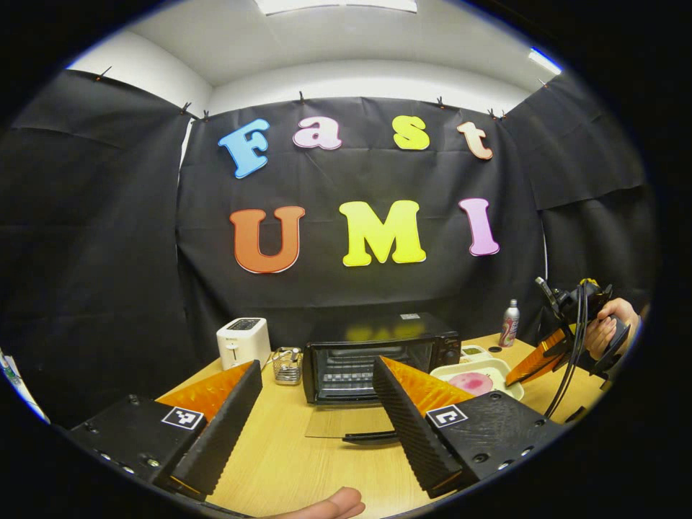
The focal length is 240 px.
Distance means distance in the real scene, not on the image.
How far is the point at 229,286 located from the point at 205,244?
0.734 ft

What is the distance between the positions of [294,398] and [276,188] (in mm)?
831

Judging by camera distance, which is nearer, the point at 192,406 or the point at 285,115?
the point at 192,406

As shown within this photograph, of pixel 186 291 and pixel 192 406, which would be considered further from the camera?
pixel 186 291

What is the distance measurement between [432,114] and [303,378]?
1.349 m

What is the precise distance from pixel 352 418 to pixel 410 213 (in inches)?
31.51

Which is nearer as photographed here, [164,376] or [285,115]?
[164,376]

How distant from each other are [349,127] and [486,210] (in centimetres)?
73.6

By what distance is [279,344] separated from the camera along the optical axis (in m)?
0.815

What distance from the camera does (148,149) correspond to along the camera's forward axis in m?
0.608

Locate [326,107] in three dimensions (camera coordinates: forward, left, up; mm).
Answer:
(889, 64, 842)

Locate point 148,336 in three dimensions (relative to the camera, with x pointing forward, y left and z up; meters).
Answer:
(0.589, 0.745, -0.340)

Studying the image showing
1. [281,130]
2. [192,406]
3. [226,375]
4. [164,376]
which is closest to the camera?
[192,406]

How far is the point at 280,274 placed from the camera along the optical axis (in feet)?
2.761

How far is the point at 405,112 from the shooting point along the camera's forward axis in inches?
35.86

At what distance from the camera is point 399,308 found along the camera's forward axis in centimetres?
83.6

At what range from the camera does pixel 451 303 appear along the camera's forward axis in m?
0.842

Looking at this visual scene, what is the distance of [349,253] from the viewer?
2.807 feet

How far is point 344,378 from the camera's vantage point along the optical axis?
48.7 centimetres

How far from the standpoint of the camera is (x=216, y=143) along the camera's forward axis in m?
0.819

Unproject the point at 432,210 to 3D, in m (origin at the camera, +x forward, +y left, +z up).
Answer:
(0.872, -0.353, 0.222)

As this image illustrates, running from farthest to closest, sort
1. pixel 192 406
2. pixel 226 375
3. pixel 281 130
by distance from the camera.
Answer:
1. pixel 281 130
2. pixel 226 375
3. pixel 192 406

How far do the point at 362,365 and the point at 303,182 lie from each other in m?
0.767
